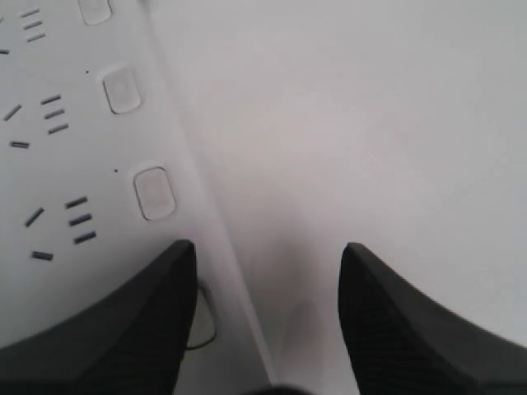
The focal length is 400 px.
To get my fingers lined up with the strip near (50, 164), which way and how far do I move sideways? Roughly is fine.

left: 7 cm

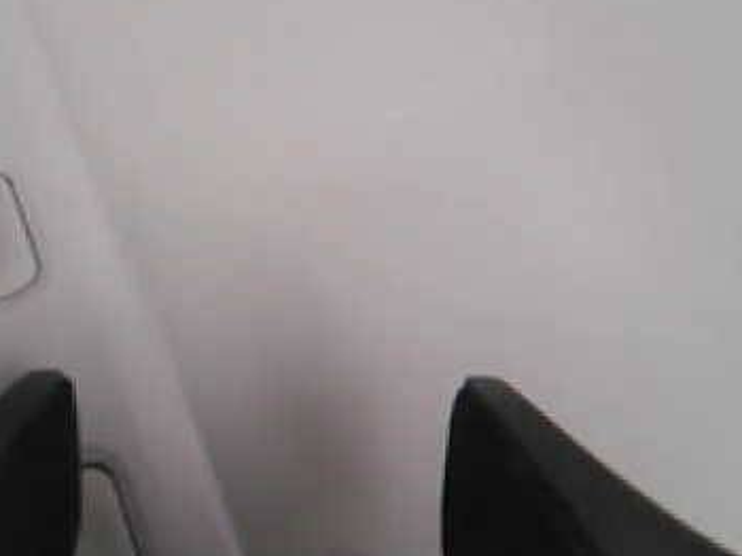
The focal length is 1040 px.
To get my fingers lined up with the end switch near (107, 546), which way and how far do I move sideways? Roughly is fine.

left: 2 cm

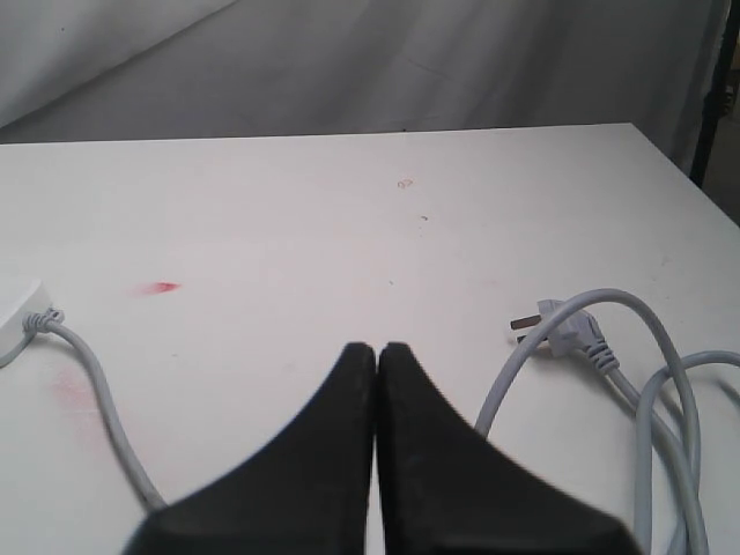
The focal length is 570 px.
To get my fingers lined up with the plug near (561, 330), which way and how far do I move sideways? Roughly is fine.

right: 12 cm

